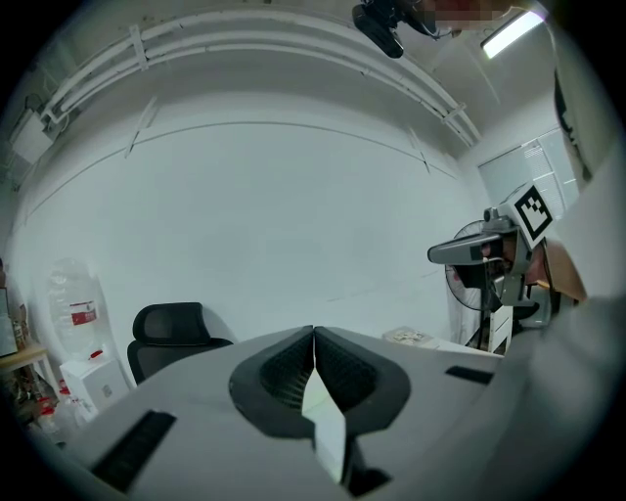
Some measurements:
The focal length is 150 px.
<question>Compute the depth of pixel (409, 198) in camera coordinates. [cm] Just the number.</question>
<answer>100.5</answer>
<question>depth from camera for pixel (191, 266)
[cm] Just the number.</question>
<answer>54.5</answer>
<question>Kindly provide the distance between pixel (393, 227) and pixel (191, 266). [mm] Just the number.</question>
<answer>1154</answer>
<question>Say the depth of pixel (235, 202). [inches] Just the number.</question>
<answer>25.2</answer>
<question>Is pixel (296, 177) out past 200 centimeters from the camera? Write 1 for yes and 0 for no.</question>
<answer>0</answer>
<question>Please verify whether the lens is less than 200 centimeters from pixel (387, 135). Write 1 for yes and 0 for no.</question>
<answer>1</answer>
